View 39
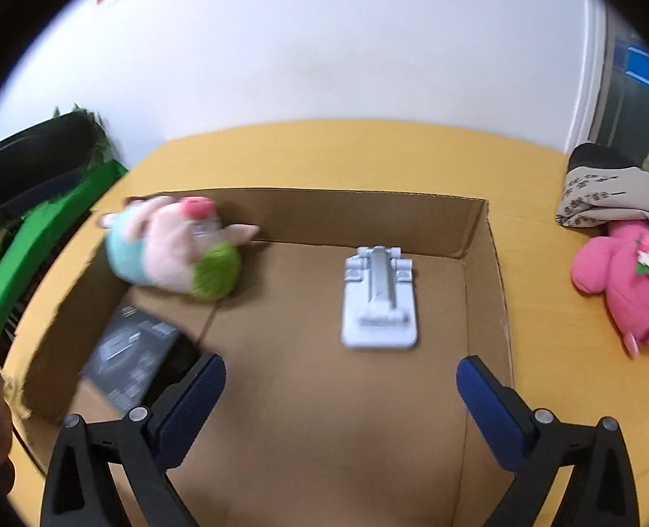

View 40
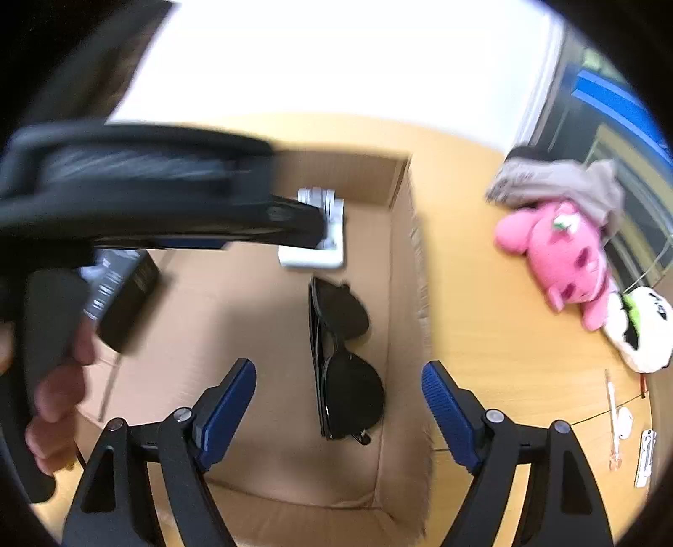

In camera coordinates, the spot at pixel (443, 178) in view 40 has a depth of 42.9 centimeters.
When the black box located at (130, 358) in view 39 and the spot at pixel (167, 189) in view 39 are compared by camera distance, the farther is the spot at pixel (167, 189) in view 39.
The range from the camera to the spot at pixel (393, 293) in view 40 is 24.2 centimeters.
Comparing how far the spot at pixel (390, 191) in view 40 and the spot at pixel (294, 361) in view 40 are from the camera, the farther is the spot at pixel (390, 191) in view 40.
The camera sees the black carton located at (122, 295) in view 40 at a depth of 18.1 centimeters.
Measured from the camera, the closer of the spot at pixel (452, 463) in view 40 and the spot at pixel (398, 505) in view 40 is the spot at pixel (398, 505) in view 40.
